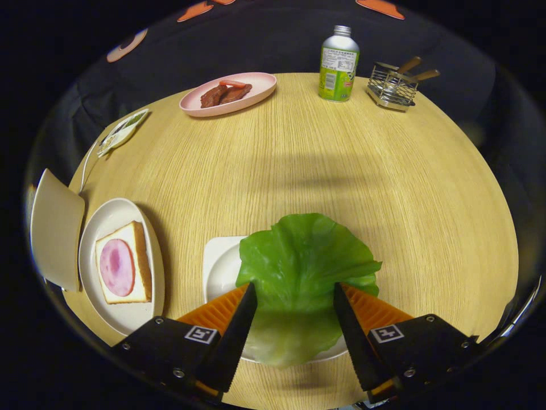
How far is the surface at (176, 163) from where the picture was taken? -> 24.5 cm.
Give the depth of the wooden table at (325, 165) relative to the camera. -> 20.5 cm.
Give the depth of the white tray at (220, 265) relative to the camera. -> 16.1 cm.
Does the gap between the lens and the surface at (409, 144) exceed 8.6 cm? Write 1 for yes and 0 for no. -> 1
